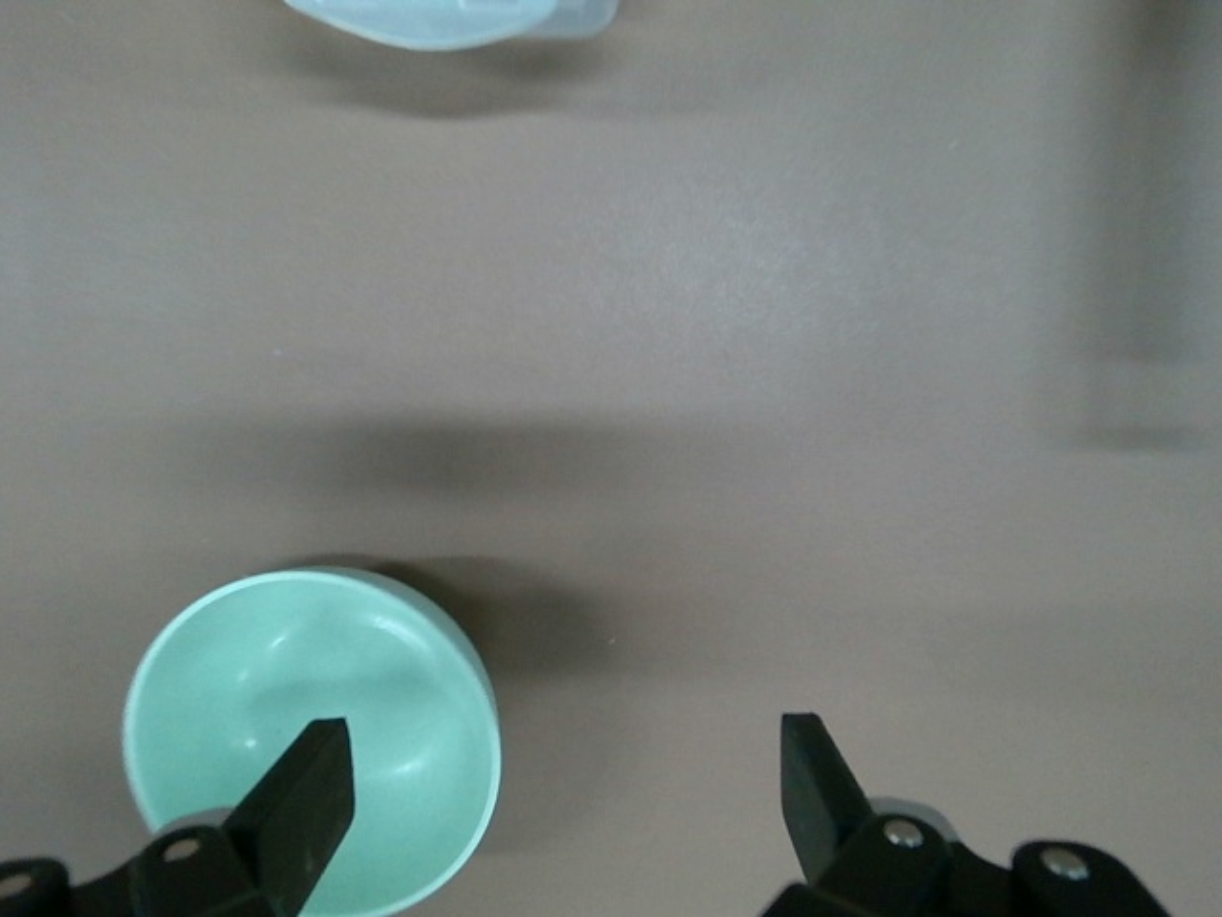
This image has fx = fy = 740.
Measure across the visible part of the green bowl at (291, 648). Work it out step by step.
Actual size ≈ 13.5 cm
Edge pixels: (157, 640), (488, 823)
Apparent size = √((488 − 157)² + (823 − 640)²) = 378 px
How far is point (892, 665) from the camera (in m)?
0.300
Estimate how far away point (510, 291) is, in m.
0.282
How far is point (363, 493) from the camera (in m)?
0.295
